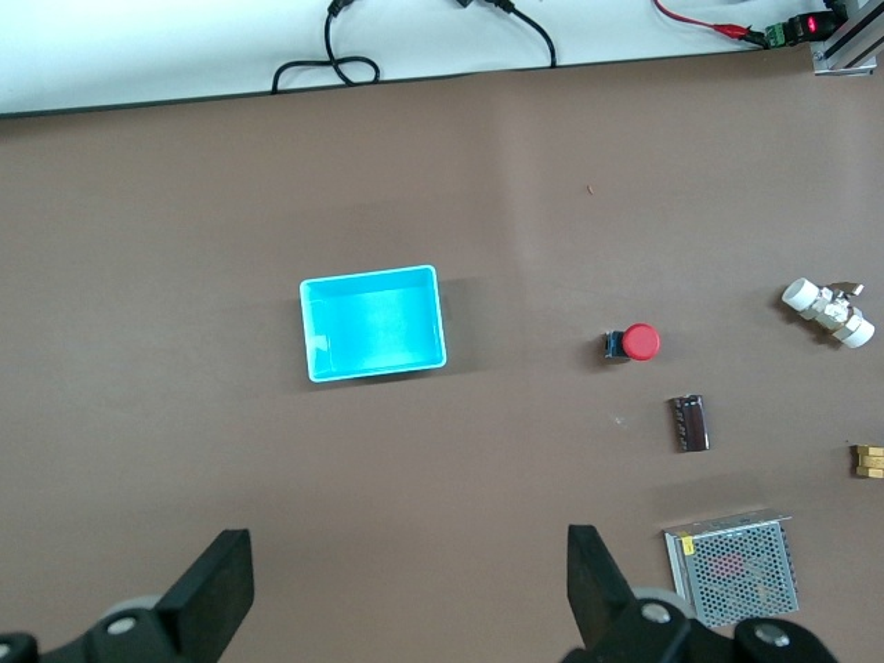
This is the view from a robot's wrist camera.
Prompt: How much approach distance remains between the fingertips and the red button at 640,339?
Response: I'd say 38.9 centimetres.

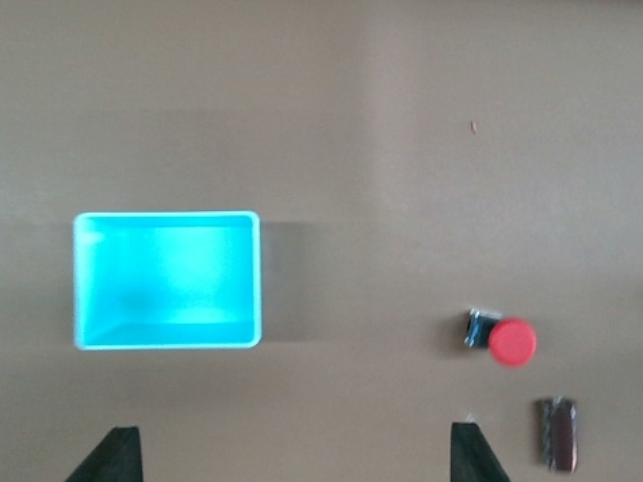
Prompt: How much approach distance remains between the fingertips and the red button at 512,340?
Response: I'd say 25.0 centimetres.

